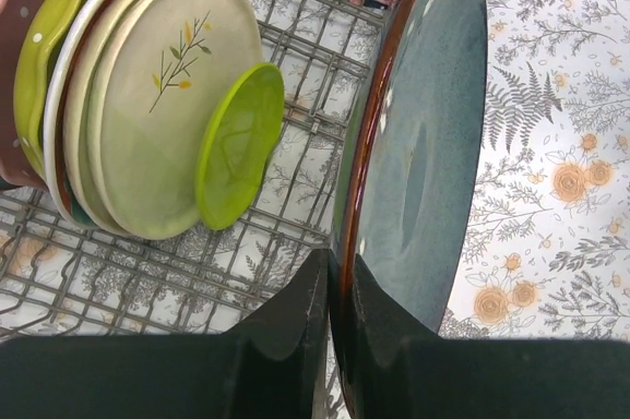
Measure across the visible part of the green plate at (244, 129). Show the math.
Actual size ≈ 14.2 cm
Edge pixels: (207, 225), (269, 63)
Size in the image = √((269 - 207)² + (225 - 63)²) = 173 px
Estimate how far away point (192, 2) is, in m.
0.297
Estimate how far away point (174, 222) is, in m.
0.364
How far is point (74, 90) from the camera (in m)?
0.235
